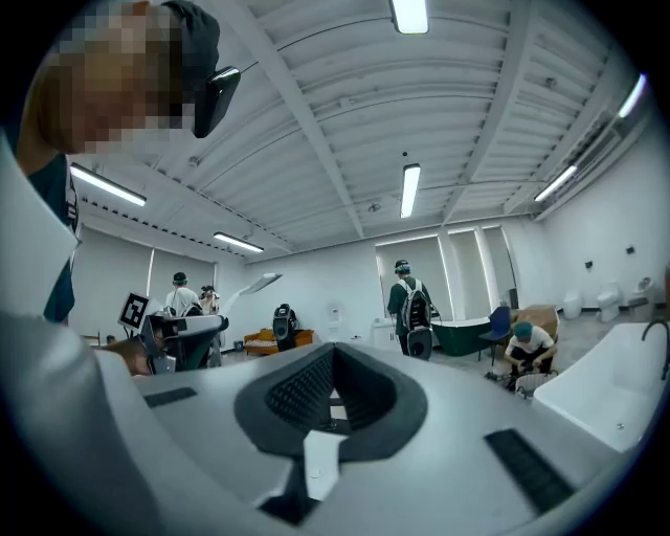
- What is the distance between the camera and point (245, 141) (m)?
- 1.221 metres
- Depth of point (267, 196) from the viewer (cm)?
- 211.9 centimetres
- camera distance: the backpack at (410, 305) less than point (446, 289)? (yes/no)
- Yes
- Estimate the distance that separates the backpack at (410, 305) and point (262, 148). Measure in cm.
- 231.9 centimetres
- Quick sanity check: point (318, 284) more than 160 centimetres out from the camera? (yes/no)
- Yes
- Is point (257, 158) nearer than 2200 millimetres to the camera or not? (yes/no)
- Yes
